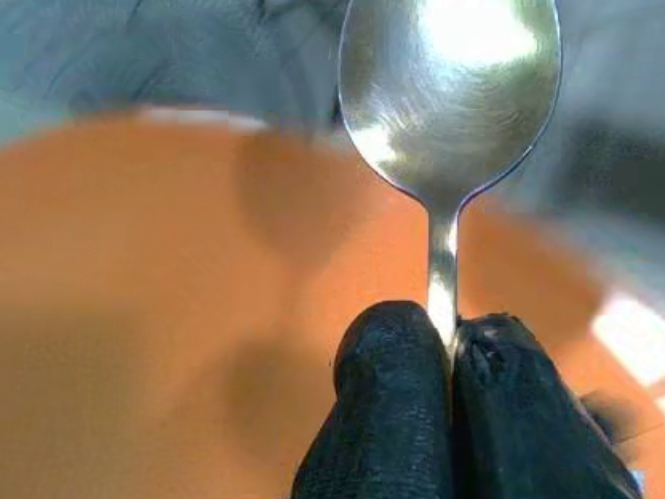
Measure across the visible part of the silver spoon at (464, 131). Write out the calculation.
True size ≈ 3.6 cm
Edge pixels: (349, 131), (542, 131)
Size in the image = 542 − 349 = 193 px
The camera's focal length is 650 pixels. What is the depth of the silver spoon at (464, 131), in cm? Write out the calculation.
Distance from the camera = focal length × true size ÷ size in the image = 650 × 3.6 ÷ 193 = 12.1 cm
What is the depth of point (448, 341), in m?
0.102
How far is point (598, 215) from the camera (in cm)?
99.4
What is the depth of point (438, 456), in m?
0.064
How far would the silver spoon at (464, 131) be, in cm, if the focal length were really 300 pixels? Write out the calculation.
Distance from the camera = focal length × true size ÷ size in the image = 300 × 3.6 ÷ 193 = 5.6 cm
